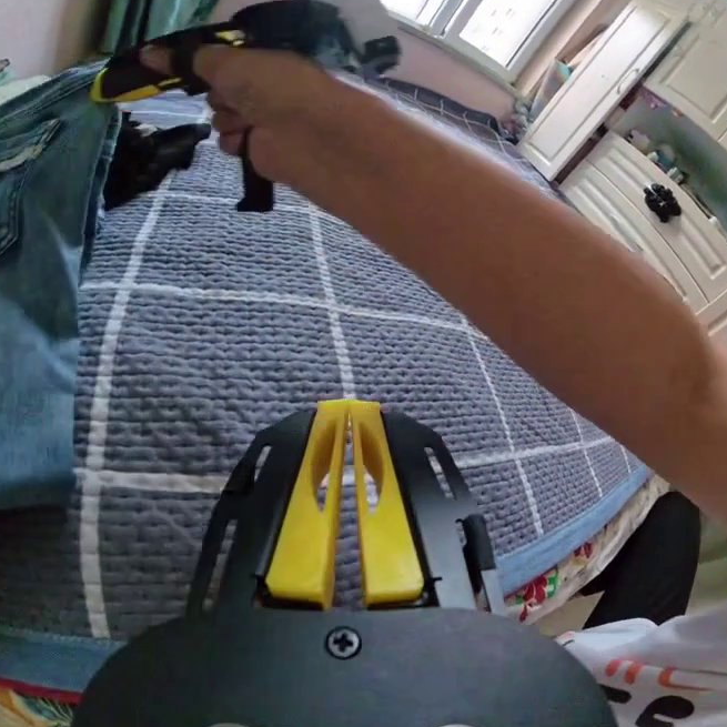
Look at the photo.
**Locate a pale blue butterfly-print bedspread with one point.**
I can't see the pale blue butterfly-print bedspread here.

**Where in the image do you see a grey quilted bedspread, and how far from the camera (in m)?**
(255, 350), 0.23 m

